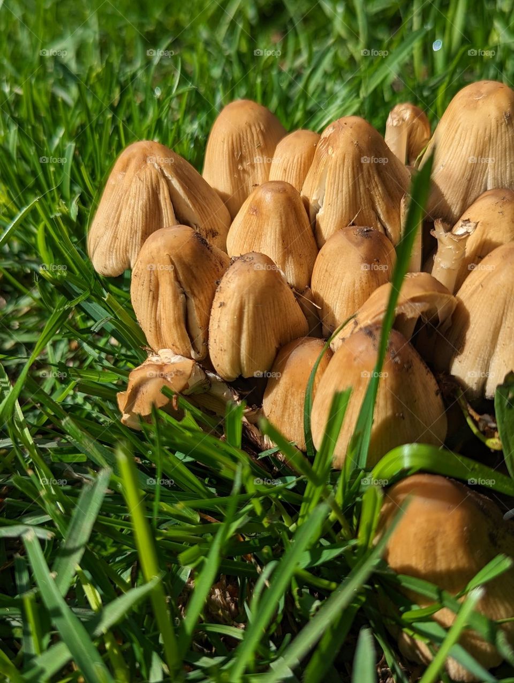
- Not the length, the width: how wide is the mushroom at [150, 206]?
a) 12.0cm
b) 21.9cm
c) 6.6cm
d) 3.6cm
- d) 3.6cm
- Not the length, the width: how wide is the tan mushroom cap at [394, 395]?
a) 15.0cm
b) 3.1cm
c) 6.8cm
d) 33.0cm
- b) 3.1cm
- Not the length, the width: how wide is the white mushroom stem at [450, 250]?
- 0.7cm
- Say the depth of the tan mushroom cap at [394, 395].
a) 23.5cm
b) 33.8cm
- a) 23.5cm
